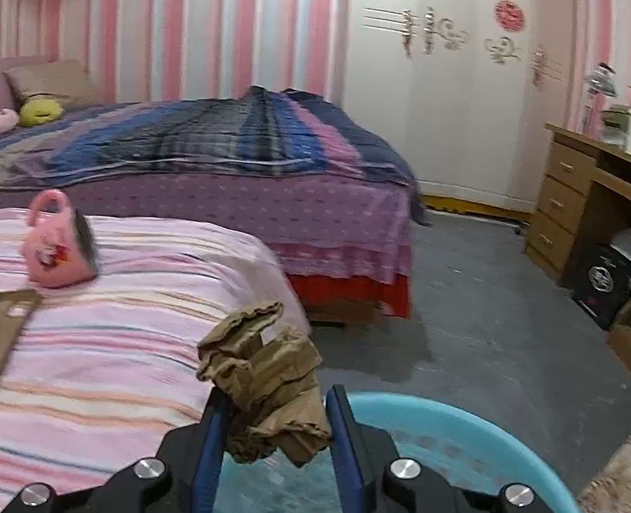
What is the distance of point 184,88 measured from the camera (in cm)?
257.6

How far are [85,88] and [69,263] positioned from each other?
2731mm

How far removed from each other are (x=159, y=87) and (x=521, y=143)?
2.58 meters

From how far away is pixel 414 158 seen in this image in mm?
2295

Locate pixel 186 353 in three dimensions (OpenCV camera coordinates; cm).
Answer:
(-9.9, 7.4, 28.0)

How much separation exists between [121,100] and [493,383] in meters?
2.98

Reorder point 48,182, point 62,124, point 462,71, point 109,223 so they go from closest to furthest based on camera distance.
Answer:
point 109,223
point 48,182
point 62,124
point 462,71

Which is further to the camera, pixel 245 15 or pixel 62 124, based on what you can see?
pixel 245 15

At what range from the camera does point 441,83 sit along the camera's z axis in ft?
6.88

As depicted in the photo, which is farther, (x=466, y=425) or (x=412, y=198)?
(x=412, y=198)

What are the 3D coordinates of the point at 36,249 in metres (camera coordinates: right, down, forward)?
(-0.273, -0.014, 0.311)

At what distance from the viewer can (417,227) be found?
6.877 feet

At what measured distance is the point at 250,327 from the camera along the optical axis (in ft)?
0.39

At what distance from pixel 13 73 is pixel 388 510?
2987 millimetres

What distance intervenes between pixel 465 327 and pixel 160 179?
3.484 ft

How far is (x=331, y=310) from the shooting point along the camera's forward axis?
43.29 inches

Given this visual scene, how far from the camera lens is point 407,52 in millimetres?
2009

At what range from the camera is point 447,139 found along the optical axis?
2.25m

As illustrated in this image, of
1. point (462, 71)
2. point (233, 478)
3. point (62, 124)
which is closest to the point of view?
point (233, 478)

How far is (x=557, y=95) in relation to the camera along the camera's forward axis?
210.6 centimetres

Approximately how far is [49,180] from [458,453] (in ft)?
3.46

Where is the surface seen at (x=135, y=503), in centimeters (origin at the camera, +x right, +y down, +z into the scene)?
(-3.3, 4.5, 5.5)

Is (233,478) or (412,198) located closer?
(233,478)
